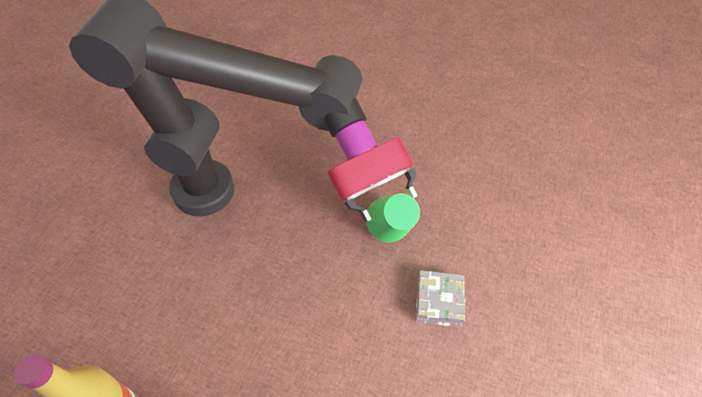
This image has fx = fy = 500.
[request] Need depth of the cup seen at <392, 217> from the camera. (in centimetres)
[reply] The camera is 83.1 centimeters from the cup seen at <392, 217>.
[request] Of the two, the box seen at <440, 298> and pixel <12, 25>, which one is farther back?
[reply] I'd go with pixel <12, 25>.
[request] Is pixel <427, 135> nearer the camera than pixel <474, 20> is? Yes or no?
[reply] yes
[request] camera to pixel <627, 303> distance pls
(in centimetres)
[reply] That's 88.1 centimeters.
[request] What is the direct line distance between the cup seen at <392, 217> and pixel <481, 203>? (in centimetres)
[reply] Roughly 25.4 centimeters.
